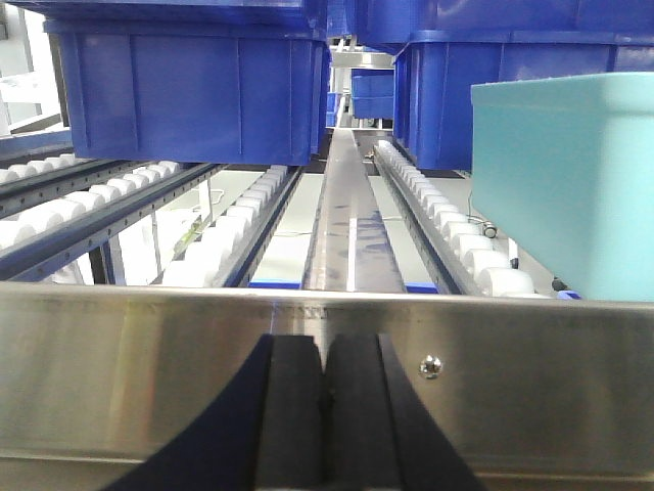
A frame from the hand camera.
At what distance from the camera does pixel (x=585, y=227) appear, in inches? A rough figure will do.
10 inches

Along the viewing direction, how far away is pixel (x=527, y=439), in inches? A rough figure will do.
8 inches

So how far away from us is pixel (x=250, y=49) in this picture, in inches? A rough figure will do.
25 inches

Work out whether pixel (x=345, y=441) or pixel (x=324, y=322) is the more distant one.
pixel (x=324, y=322)

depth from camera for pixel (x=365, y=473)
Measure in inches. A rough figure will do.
3 inches

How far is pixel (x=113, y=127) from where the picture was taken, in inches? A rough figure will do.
27 inches

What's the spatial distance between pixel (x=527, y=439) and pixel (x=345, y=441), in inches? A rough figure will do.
6 inches

